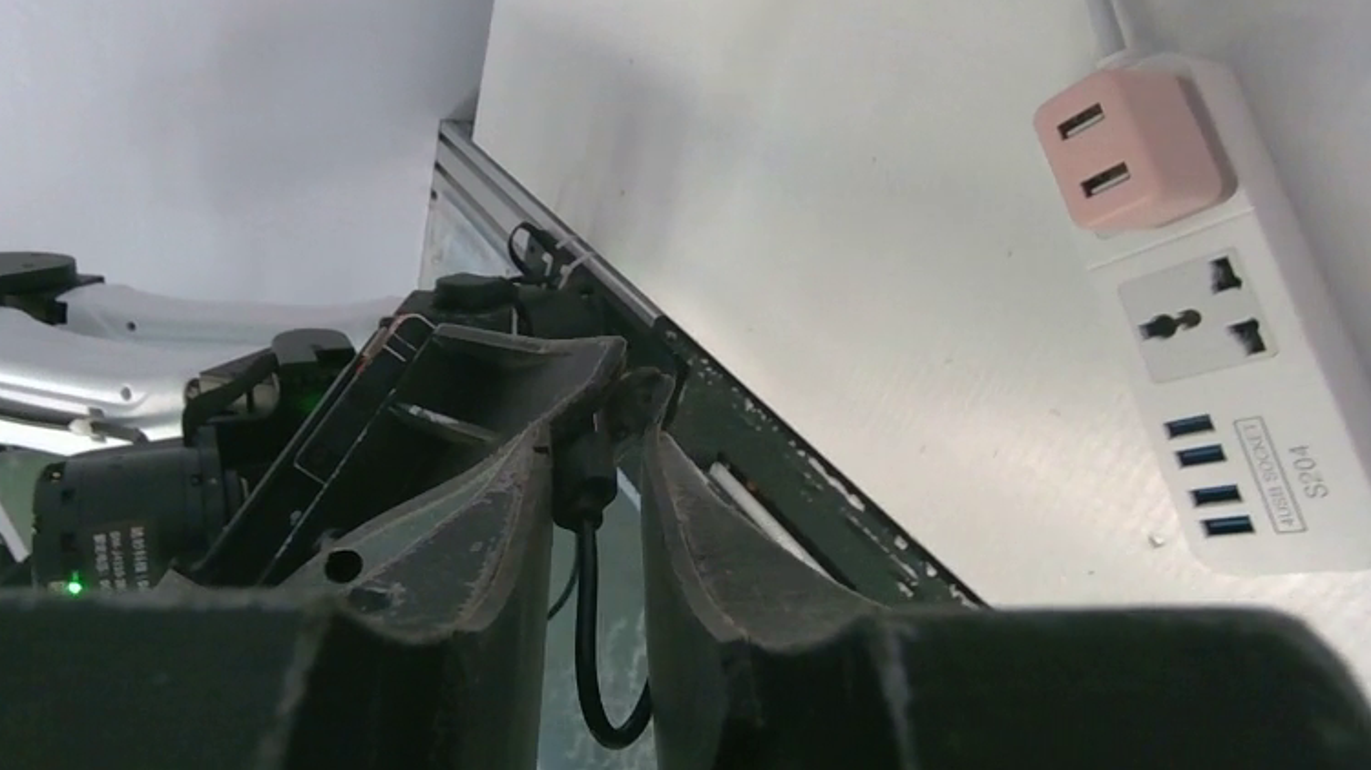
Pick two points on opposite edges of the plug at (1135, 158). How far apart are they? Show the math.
Physical size ≈ 4.5 cm
Opposite edges: (1100, 72), (1162, 224)
Size in the image = sqrt((1162 - 1100)^2 + (224 - 72)^2) = 164 px
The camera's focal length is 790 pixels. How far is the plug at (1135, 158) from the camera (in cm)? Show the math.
Distance from the camera = focal length * physical size / size in the image = 790 * 4.5 / 164 = 21.7 cm
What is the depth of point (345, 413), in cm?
20.0
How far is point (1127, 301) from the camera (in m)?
0.252
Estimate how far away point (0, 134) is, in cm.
57.2
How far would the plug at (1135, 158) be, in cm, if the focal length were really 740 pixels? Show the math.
Distance from the camera = focal length * physical size / size in the image = 740 * 4.5 / 164 = 20.3 cm
